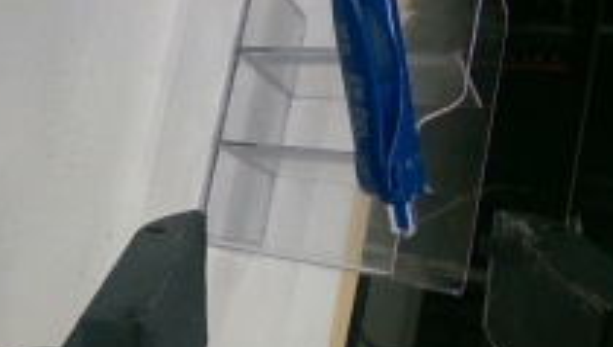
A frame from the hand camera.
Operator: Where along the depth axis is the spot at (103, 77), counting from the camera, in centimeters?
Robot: Roughly 20.5 centimeters
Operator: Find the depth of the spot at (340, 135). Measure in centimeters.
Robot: Roughly 24.3 centimeters
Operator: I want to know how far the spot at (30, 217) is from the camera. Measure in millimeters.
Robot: Roughly 182 millimeters
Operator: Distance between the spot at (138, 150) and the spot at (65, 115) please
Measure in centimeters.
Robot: Roughly 3.6 centimeters
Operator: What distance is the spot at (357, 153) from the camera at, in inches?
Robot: Roughly 4.9 inches
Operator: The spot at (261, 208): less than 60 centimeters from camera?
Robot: Yes
